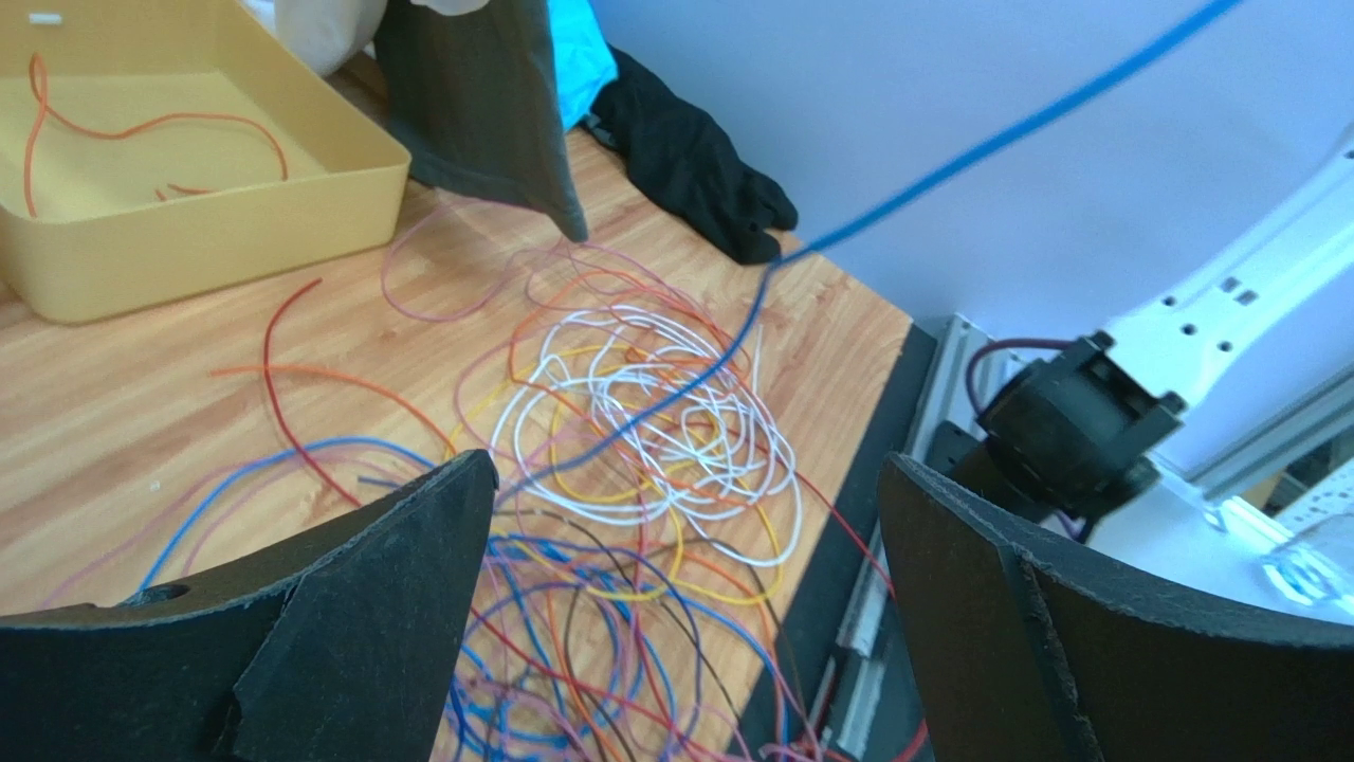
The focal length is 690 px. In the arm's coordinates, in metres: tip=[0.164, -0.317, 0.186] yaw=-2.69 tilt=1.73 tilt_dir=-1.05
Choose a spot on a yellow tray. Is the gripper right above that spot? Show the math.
Yellow tray: at (120, 250)
Going straight down, the gripper lands: below the picture
Error right in the picture ≈ -0.210 m
Error up in the picture ≈ 0.154 m
Picture right, in the arm's axes = (cos(yaw), sin(yaw)) = (cos(-2.69), sin(-2.69)) = (-0.900, -0.436)
Picture up, in the arm's axes = (-sin(yaw), cos(yaw)) = (0.436, -0.900)
Move = error right × picture right + error up × picture up = -0.210 × (-0.900, -0.436) + 0.154 × (0.436, -0.900) = (0.256, -0.047) m
Goal = tip + move = (0.164, -0.317) + (0.256, -0.047) = (0.420, -0.364) m
Length of the move = √(0.256² + (-0.047)²) = 0.260 m
Lined up (within 0.02 m)? 0.260 ≥ 0.02, so no
